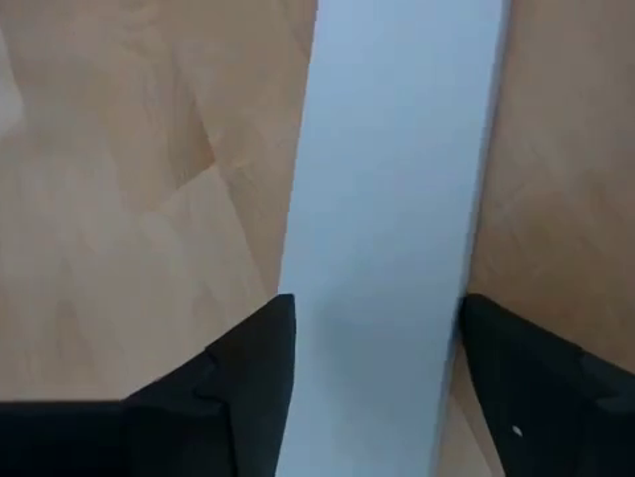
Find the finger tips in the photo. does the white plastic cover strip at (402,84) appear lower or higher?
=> higher
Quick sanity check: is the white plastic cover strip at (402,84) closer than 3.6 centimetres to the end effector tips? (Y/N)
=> N
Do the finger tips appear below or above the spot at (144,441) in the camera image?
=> above
